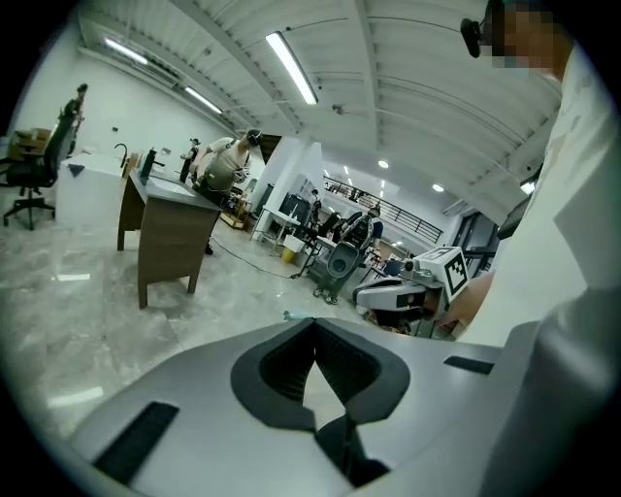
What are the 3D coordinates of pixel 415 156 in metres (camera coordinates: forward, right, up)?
(2.085, 1.894, 1.645)

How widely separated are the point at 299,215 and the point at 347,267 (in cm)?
204.3

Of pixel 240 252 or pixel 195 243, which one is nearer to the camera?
pixel 195 243

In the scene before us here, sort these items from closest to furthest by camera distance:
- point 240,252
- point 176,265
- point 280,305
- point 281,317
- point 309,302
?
point 176,265 → point 281,317 → point 280,305 → point 309,302 → point 240,252

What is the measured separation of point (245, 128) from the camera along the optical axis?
3.74 metres

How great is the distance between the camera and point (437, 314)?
6.59 inches

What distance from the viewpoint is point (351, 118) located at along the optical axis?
2.07 m

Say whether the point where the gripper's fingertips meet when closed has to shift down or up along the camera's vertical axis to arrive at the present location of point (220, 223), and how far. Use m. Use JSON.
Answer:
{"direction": "up", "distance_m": 0.572}

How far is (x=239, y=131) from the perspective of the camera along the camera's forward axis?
3843mm

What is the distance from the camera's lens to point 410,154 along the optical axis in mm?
2122

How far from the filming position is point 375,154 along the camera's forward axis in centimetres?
259.6

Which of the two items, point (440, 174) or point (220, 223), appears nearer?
point (440, 174)

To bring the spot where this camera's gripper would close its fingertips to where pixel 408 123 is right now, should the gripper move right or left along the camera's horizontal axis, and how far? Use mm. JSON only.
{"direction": "right", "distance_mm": 1461}

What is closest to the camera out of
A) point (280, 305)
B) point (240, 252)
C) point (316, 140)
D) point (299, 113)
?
point (280, 305)

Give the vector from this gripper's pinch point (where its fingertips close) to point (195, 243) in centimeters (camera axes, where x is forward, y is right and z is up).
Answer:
(72.7, -78.0, 8.2)

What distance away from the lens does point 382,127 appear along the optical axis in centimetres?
192.5

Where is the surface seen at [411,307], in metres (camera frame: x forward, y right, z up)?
(0.183, 0.148, -0.088)

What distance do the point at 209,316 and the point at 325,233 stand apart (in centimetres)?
278.9

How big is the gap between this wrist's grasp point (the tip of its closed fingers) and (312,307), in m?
1.83

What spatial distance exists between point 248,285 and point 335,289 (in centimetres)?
121.2

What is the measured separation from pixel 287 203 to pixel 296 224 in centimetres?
68.0

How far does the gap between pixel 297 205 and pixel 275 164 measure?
136.2cm

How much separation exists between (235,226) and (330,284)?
2.43 metres

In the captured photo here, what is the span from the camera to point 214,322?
88.9 centimetres

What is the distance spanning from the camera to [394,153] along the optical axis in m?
2.37

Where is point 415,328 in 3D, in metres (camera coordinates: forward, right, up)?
(0.187, 0.166, -0.129)

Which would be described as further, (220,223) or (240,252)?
(220,223)
